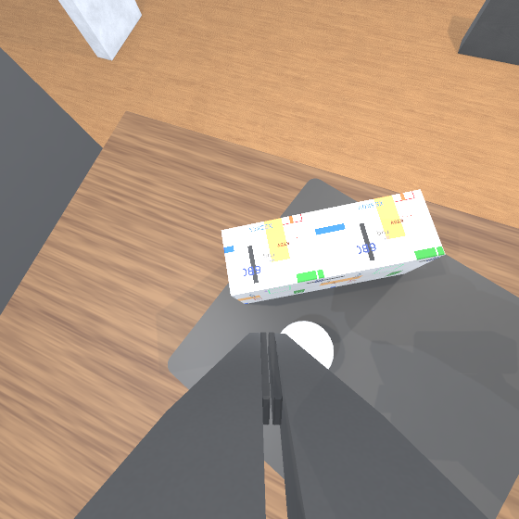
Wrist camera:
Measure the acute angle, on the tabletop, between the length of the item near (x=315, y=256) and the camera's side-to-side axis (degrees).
10°
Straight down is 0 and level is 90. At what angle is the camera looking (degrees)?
16°
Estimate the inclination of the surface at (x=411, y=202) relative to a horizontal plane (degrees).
0°
